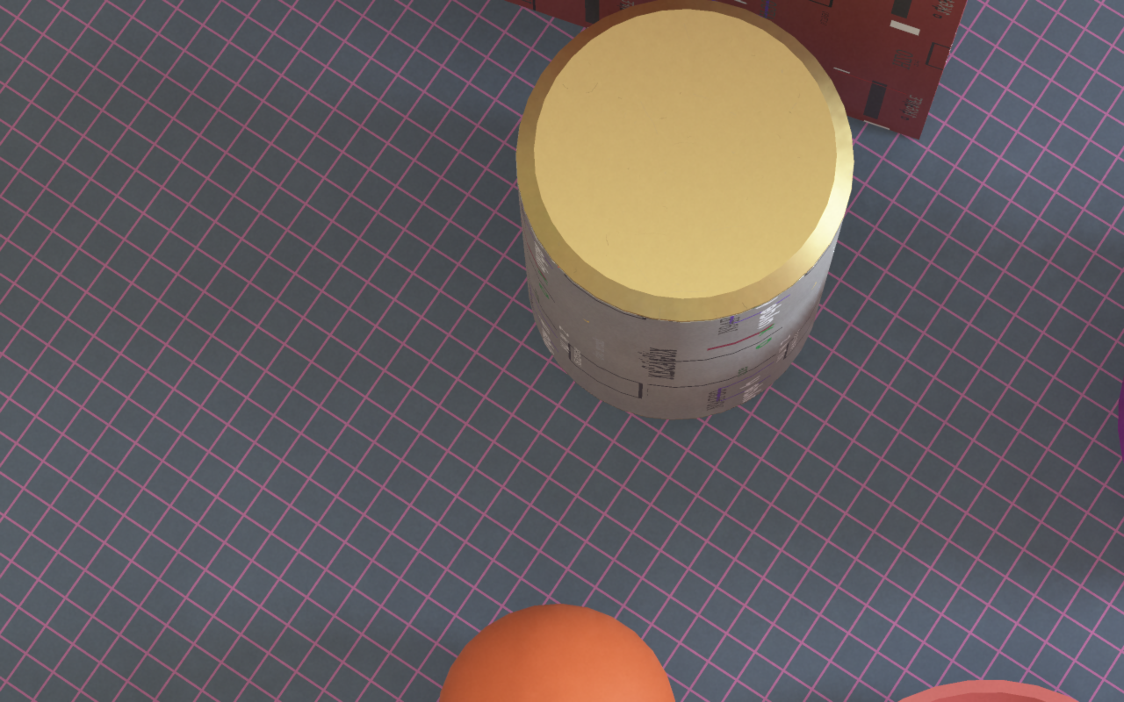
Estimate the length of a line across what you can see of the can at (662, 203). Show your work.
True size ≈ 7.2 cm
Edge pixels: (516, 162), (833, 252)
Apparent size = √((833 − 516)² + (252 − 162)²) = 330 px
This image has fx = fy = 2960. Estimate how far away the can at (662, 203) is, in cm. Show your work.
Distance = focal length × true size ÷ apparent size = 2960 × 7.2 ÷ 330 = 64.6 cm
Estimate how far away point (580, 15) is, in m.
0.759
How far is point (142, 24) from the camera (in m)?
0.769
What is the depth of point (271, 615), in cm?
73.3
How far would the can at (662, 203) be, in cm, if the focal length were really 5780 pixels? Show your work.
Distance = focal length × true size ÷ apparent size = 5780 × 7.2 ÷ 330 = 126.1 cm
